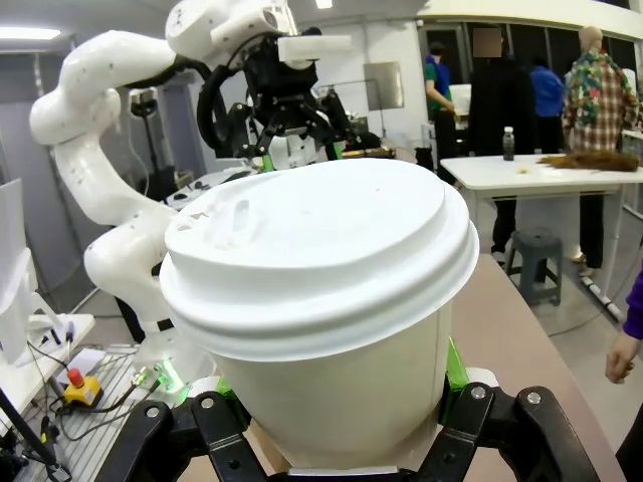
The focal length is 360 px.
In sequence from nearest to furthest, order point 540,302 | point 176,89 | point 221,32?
1. point 221,32
2. point 540,302
3. point 176,89

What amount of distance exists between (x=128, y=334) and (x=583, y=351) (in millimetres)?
3002

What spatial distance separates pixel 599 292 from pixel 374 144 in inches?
70.52

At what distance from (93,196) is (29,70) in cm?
321.7

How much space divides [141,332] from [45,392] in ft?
5.530

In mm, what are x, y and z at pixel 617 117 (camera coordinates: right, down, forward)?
(1891, -850, 1681)

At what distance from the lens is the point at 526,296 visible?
1.997 metres

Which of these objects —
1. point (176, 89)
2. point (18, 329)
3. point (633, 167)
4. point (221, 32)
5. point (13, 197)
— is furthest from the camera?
point (176, 89)

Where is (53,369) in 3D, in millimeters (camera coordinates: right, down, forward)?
(-691, 305, 735)

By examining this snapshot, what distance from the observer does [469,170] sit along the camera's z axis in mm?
1684

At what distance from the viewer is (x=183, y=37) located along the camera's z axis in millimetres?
367

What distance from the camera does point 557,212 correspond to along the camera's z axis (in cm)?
314.8

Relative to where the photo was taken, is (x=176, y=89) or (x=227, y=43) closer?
(x=227, y=43)

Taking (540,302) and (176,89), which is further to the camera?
(176,89)

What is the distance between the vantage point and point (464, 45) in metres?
5.319

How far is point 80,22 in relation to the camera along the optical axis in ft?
8.846

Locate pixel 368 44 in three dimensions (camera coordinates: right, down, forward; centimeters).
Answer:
(78.9, -348.1, 550.1)

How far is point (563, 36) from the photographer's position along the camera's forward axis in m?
4.836

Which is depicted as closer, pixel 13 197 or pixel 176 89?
pixel 13 197

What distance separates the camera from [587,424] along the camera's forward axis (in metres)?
0.366

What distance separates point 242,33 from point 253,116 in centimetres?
10.0

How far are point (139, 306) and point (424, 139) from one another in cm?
574.7

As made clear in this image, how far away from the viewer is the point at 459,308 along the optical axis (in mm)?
679
